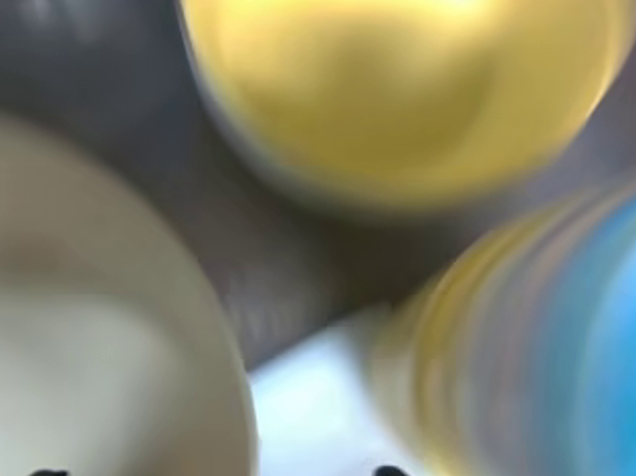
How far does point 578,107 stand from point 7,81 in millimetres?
186

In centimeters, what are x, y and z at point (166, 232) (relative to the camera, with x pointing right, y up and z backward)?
(-5.4, 0.2, -22.8)

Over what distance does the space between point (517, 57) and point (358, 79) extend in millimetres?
51

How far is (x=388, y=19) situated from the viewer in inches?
9.53

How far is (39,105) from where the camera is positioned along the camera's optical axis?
8.91 inches

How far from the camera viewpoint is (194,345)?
22.3 centimetres

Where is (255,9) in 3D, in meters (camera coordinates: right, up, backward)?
(-0.022, 0.079, -0.230)

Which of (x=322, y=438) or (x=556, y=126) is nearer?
(x=556, y=126)

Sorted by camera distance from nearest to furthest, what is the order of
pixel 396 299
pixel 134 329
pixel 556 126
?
pixel 556 126 < pixel 134 329 < pixel 396 299

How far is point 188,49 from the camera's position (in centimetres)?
24.2

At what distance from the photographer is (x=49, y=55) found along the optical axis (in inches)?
9.08

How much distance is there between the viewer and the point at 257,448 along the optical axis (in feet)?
0.727

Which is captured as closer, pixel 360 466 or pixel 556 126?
pixel 556 126

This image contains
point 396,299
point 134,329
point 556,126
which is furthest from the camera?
point 396,299

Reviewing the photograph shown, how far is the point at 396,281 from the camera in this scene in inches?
9.56

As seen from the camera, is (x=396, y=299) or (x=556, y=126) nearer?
(x=556, y=126)

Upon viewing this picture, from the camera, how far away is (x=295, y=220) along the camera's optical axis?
23.9cm

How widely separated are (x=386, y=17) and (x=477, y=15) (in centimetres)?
3.0

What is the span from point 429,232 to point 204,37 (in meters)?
0.109

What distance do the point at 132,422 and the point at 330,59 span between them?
144mm

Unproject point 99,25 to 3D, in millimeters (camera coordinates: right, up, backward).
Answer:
(-81, 79, -237)

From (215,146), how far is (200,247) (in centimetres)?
3.7

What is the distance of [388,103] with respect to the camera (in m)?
0.241
